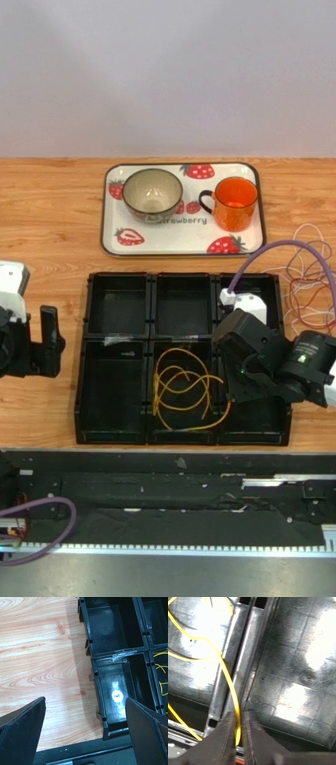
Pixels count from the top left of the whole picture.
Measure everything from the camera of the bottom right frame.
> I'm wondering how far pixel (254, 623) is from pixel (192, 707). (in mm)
137 mm
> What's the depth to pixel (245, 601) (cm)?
14.1 cm
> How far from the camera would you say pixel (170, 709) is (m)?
0.230 m
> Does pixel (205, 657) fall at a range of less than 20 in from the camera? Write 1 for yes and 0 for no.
1
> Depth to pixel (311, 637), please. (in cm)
21.6 cm
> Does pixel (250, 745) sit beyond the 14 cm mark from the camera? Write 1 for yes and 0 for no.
0
